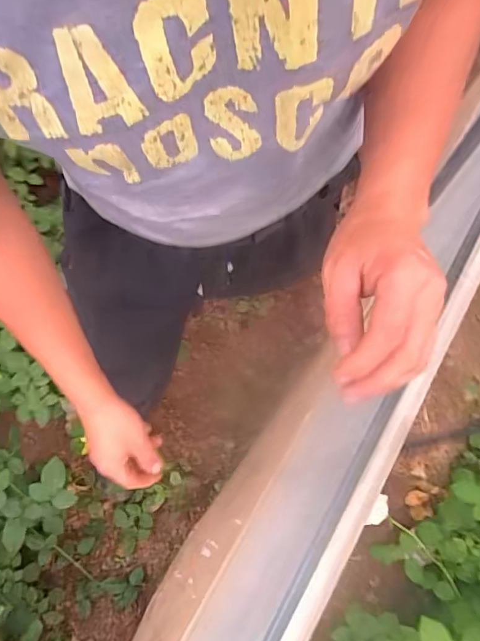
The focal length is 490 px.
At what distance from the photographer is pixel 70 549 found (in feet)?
3.503

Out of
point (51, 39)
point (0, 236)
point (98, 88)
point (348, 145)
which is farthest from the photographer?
point (348, 145)

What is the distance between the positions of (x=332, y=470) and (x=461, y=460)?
0.541 m

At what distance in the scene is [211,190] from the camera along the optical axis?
38.8 centimetres

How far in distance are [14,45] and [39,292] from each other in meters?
0.240

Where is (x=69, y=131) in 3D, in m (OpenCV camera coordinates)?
(-0.098, -0.107, 0.287)

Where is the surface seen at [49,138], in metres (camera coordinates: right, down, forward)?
(-0.112, -0.105, 0.293)

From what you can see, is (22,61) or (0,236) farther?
(0,236)

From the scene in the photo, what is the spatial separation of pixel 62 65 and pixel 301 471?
2.462 feet

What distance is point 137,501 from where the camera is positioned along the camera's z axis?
3.616 feet

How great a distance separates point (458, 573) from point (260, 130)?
94.8 cm

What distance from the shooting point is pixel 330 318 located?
313mm

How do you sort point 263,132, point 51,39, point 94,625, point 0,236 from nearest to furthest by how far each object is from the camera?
point 51,39 < point 263,132 < point 0,236 < point 94,625

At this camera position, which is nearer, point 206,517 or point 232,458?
point 206,517

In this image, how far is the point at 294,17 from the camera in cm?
25.0

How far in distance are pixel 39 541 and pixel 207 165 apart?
90.1 centimetres

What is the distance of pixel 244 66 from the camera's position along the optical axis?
0.916ft

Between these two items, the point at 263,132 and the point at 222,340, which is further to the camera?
the point at 222,340

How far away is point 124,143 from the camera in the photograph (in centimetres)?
30.2

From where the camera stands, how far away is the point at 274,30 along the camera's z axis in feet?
0.841

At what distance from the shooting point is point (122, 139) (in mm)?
298

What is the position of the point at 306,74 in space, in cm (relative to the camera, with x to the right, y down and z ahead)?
(3.4, -13.0, 28.2)

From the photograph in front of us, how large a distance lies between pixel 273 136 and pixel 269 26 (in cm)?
8.3
